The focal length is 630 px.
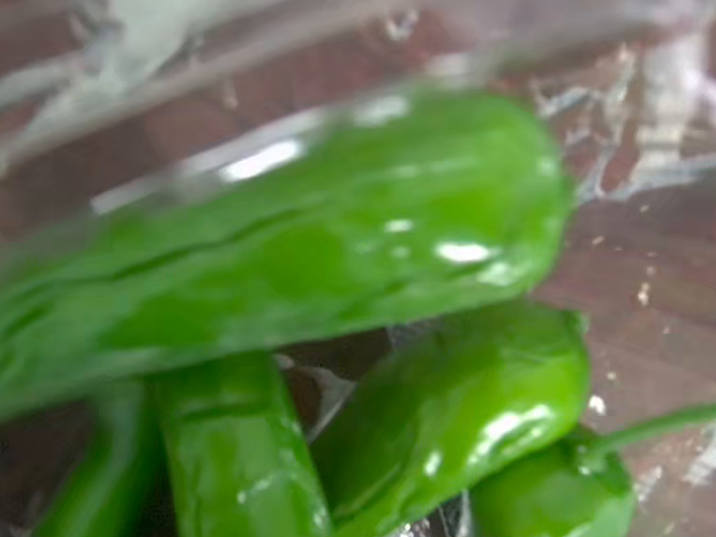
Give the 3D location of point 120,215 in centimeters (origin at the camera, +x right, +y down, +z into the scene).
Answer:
(-3.2, -0.6, 8.3)

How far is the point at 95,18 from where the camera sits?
3.06 inches

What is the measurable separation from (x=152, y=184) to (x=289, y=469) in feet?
0.131

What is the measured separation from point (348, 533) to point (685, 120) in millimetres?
88

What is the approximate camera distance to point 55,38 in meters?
0.076

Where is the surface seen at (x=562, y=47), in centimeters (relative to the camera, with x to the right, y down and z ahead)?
(3.1, -3.2, 10.6)

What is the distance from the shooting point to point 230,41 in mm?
85

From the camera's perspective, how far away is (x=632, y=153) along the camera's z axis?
0.116 meters

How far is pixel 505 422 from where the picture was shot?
85mm

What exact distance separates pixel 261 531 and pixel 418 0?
0.234 ft

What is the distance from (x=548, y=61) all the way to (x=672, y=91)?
26 millimetres

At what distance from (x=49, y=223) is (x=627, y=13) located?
0.306 ft

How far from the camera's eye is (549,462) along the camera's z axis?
93 millimetres

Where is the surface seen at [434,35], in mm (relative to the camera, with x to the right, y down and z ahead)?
(10, -31, 97)

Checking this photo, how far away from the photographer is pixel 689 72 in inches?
4.61

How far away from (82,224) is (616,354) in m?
0.098

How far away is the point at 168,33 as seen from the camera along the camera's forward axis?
0.081 metres

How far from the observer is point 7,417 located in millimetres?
74
